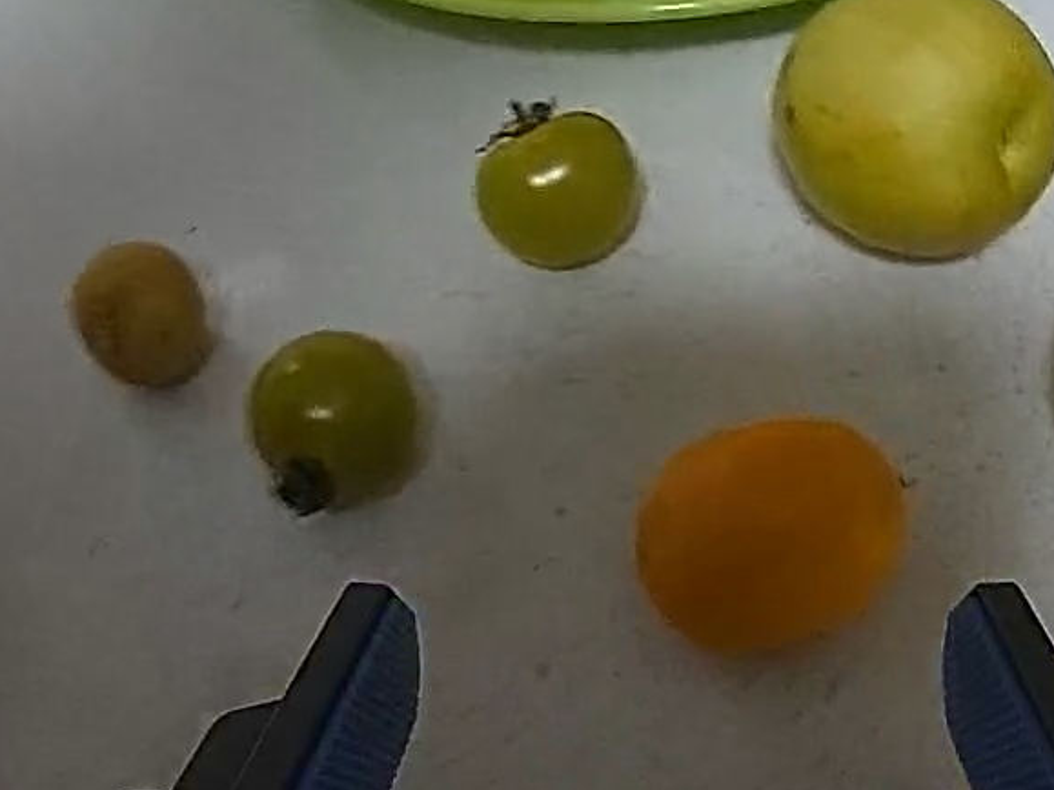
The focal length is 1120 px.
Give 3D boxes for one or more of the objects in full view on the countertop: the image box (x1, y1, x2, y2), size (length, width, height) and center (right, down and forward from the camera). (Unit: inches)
1. green tomato: [246, 329, 419, 517]; [1.1, 0.9, 0.9]; [-1.2, 0.3, 7.2] in
2. small brown fruit: [69, 242, 215, 388]; [0.9, 0.8, 0.9]; [-2.9, -0.5, 8.1] in
3. green tomato: [475, 104, 643, 269]; [1.1, 0.8, 1.0]; [0.2, -1.4, 8.0] in

